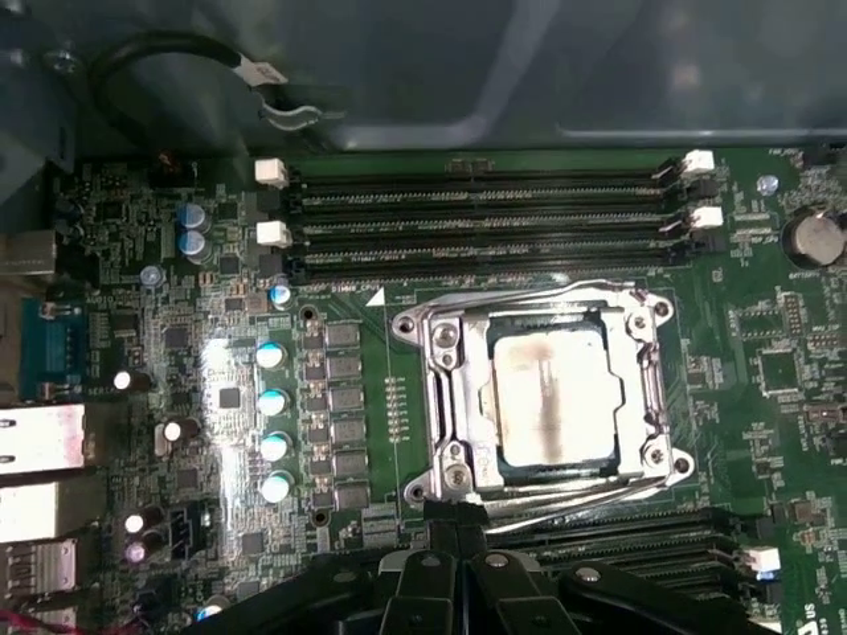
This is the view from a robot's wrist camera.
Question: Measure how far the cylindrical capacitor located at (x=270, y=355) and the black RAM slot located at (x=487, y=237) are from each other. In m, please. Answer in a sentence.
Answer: A straight line from the cylindrical capacitor located at (x=270, y=355) to the black RAM slot located at (x=487, y=237) would be 0.085 m long.

